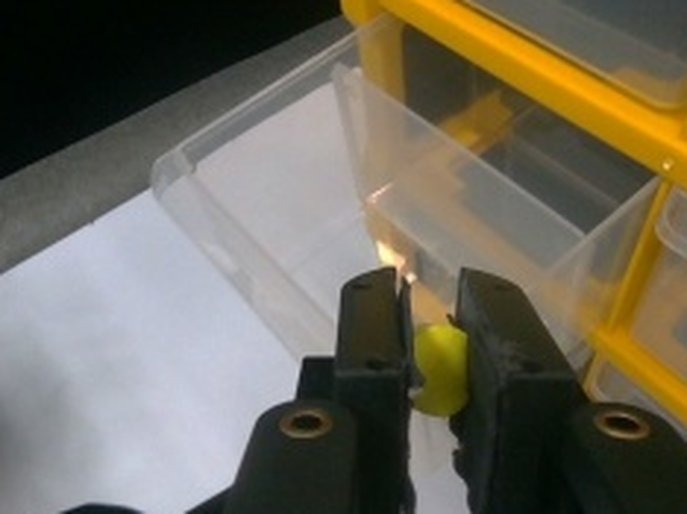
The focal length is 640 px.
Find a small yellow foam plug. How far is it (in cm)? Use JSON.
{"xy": [438, 339], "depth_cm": 9.6}
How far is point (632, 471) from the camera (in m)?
0.06
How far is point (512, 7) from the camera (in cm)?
18.8
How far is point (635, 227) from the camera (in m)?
0.18
